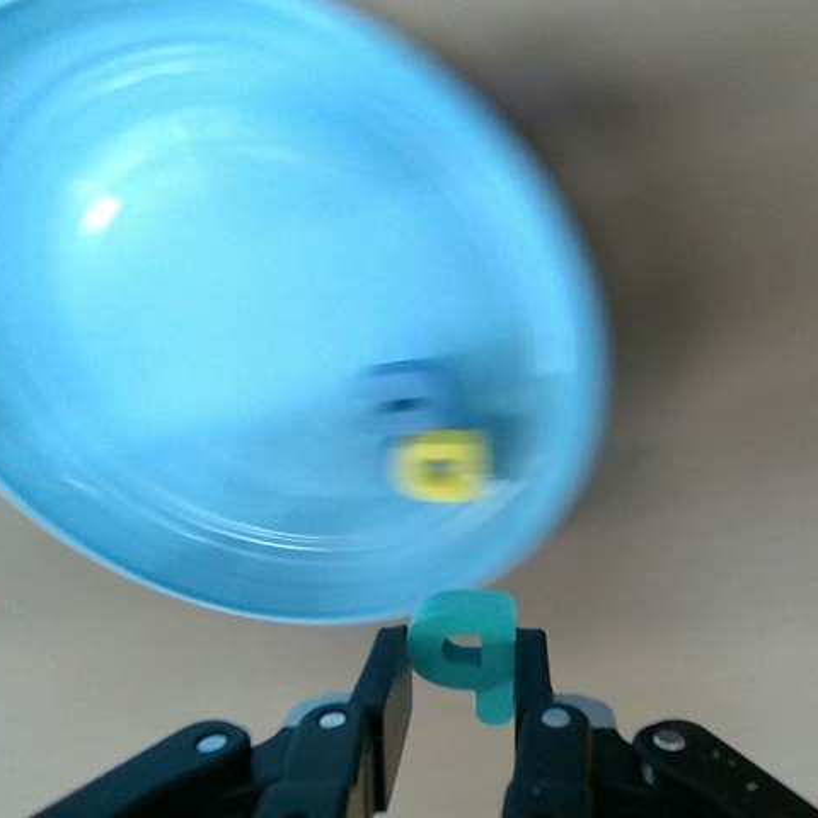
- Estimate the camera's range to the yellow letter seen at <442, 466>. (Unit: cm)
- 20.7 centimeters
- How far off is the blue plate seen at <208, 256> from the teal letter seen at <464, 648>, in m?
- 0.128 meters
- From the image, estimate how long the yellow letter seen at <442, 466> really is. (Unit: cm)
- 3.3 centimeters
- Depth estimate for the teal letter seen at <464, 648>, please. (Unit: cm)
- 15.3 centimeters
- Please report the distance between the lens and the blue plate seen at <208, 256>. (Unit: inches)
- 7.3 inches
